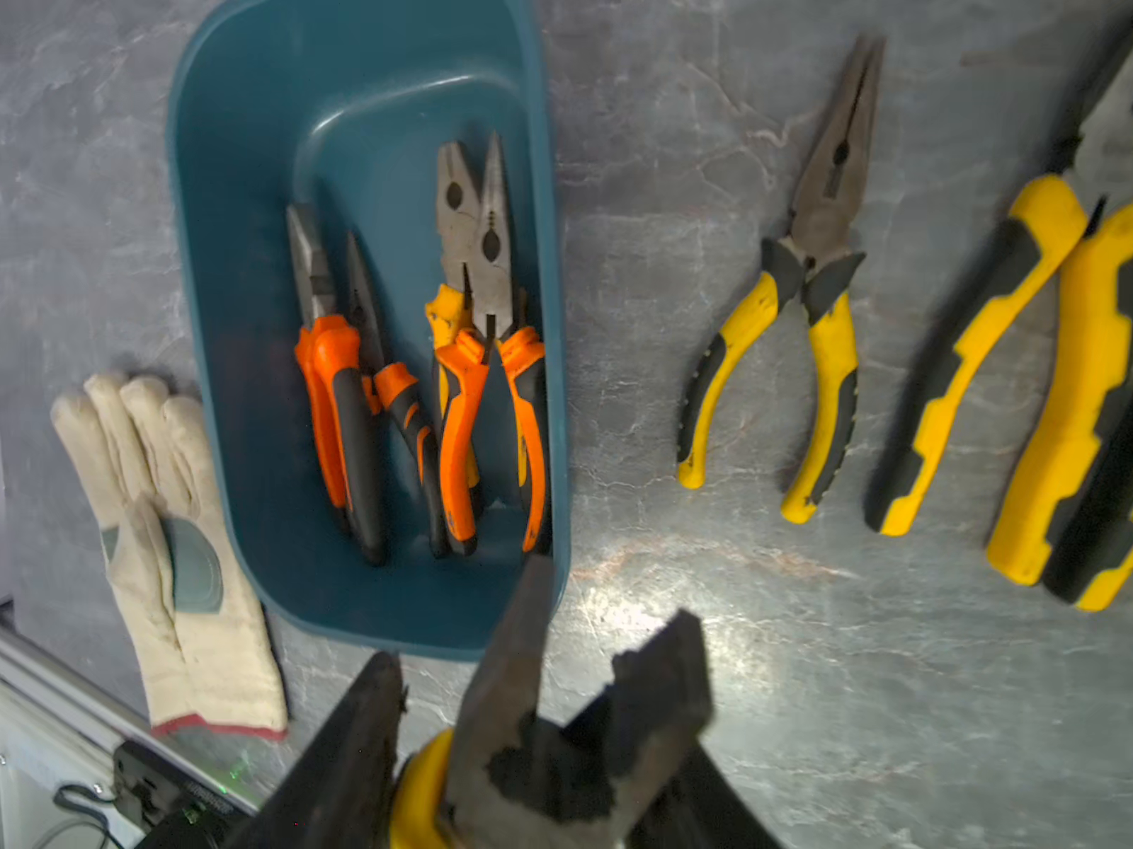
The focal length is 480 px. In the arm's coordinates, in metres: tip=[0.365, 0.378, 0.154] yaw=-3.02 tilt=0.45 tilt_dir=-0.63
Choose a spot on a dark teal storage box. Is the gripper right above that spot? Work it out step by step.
Dark teal storage box: pixel (323, 95)
Spot straight below the gripper: (574, 536)
Offset right in the picture ≈ -0.135 m
Offset up in the picture ≈ 0.167 m
Picture right, in the arm's axes = (cos(yaw), sin(yaw)) = (cos(-3.02), sin(-3.02)) = (-0.993, -0.121)
Picture up, in the arm's axes = (-sin(yaw), cos(yaw)) = (0.121, -0.993)
Move = offset right × picture right + offset up × picture up = -0.135 × (-0.993, -0.121) + 0.167 × (0.121, -0.993) = (0.154, -0.149) m
Target = tip + move = (0.365, 0.378) + (0.154, -0.149) = (0.519, 0.229) m
Distance to move = √(0.154² + (-0.149)²) = 0.214 m
Lined up (within 0.02 m)? 0.214 ≥ 0.02, so no
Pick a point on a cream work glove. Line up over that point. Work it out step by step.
Cream work glove: pixel (130, 431)
Spot straight below the gripper: (574, 536)
Offset right in the picture ≈ -0.308 m
Offset up in the picture ≈ 0.000 m
Picture right, in the arm's axes = (cos(yaw), sin(yaw)) = (cos(-3.02), sin(-3.02)) = (-0.993, -0.121)
Picture up, in the arm's axes = (-sin(yaw), cos(yaw)) = (0.121, -0.993)
Move = offset right × picture right + offset up × picture up = -0.308 × (-0.993, -0.121) + 0.000 × (0.121, -0.993) = (0.306, 0.037) m
Target = tip + move = (0.365, 0.378) + (0.306, 0.037) = (0.671, 0.415) m
Distance to move = √(0.306² + 0.037²) = 0.308 m
Lined up before moving (within 0.02 m)? 0.308 ≥ 0.02, so no
